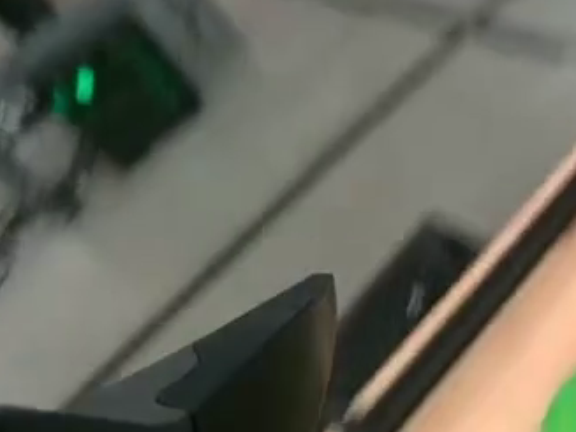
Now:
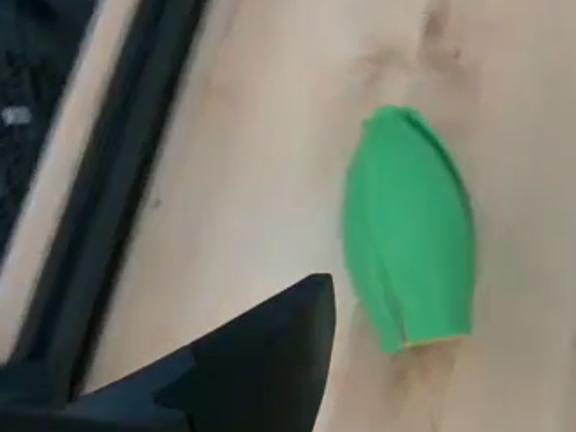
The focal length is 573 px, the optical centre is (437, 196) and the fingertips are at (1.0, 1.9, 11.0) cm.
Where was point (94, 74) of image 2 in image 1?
[458, 294]
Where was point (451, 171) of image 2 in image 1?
out of view
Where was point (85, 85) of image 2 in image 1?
[452, 298]
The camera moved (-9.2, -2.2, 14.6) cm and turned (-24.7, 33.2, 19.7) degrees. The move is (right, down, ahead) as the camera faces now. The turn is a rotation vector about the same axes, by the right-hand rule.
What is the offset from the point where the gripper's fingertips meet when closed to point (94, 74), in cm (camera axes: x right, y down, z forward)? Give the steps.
Same point in image 1: (458, 294)
Lens distortion: small, but the shift is too small to rely on once the turn is undone
Estimated depth ~ 23.3 cm
Right of the camera ~ -14.1 cm
Down from the camera ~ -5.0 cm
From the fingertips = (right, down, depth) - fingertips = (-14.1, -5.0, 23.3) - (1.0, 1.9, 11.0) = (-15.1, -6.9, 12.3) cm
If I closed now, would that point be between the fingertips? no
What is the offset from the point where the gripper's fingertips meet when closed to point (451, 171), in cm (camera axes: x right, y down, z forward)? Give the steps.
Same point in image 1: out of view, so can't triangulate
Estimated depth ~ 21.7 cm
Right of the camera = (x - centre x) * depth / focal length = (451 - 437) * 21.7 / 573 = 0.5 cm
Down from the camera = (y - centre y) * depth / focal length = (171 - 196) * 21.7 / 573 = -0.9 cm
From the fingertips = (right, down, depth) - fingertips = (0.5, -0.9, 21.7) - (1.0, 1.9, 11.0) = (-0.5, -2.8, 10.7) cm
If I closed now, would that point be between the fingertips? no
